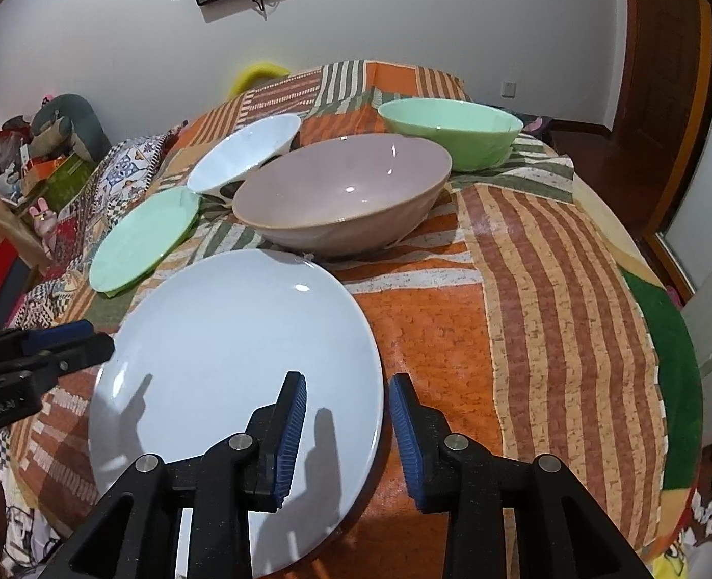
Which one's further back, the spot at pixel (x=544, y=200) or the spot at pixel (x=359, y=576)?
The spot at pixel (x=544, y=200)
what depth is the spot at pixel (x=471, y=233) at
20.5 centimeters
From where the camera stands, is the spot at pixel (x=513, y=75) or the spot at pixel (x=459, y=142) closer?
The spot at pixel (x=459, y=142)
I'd like to know which is nearer the camera: the spot at pixel (x=491, y=204) or the spot at pixel (x=255, y=88).
The spot at pixel (x=491, y=204)
Straight-line distance, the spot at pixel (x=513, y=75) to the spot at pixel (x=459, y=142)?
165.0 centimeters
Give an estimate of the distance between the spot at pixel (x=491, y=204) and the spot at pixel (x=255, y=88).
73.0 centimeters
